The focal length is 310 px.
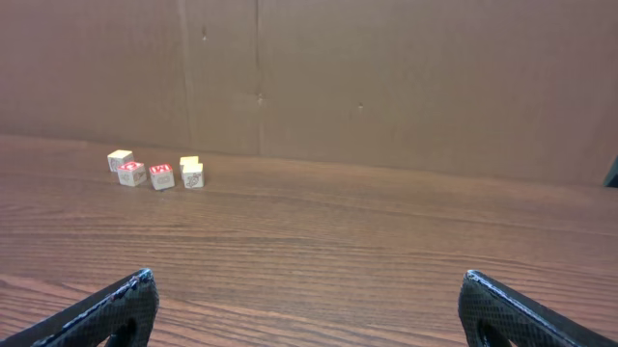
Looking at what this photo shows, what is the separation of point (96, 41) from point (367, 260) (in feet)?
2.075

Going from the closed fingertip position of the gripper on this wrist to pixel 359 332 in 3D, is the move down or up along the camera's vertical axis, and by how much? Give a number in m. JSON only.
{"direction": "down", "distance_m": 0.113}

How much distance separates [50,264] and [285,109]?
16.33 inches

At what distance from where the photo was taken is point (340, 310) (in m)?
0.309

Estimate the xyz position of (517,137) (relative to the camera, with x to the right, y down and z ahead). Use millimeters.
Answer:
(380, -63, 559)

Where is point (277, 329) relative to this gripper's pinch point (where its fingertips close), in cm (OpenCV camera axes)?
(-2.6, 11.0, 19.2)

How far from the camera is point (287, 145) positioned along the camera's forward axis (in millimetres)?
627

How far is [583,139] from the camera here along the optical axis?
54.5 centimetres

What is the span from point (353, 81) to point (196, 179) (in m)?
0.319

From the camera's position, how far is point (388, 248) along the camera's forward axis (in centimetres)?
39.7

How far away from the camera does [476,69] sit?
1.705 ft

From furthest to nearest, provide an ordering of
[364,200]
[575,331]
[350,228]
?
[364,200] → [350,228] → [575,331]

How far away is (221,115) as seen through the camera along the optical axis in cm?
62.0

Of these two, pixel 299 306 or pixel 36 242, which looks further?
pixel 36 242

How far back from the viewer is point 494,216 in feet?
1.566

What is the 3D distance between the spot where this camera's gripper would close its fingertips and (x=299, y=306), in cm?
23.8

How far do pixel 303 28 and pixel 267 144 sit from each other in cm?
22.6

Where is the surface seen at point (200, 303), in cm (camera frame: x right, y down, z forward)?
(-10.5, 13.0, 30.9)

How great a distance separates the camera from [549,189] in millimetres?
567

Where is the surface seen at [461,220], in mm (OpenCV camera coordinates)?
(229, 71, 462)

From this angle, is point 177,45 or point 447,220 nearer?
point 447,220

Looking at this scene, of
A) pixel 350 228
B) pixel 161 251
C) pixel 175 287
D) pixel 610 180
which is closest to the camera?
pixel 175 287

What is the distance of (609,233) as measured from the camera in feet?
1.473

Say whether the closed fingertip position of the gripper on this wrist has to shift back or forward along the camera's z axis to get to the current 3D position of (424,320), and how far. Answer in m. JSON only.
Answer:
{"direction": "forward", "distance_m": 0.208}

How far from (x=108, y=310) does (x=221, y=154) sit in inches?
23.02

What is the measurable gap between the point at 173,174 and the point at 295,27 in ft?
1.092

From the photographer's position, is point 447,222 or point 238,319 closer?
point 238,319
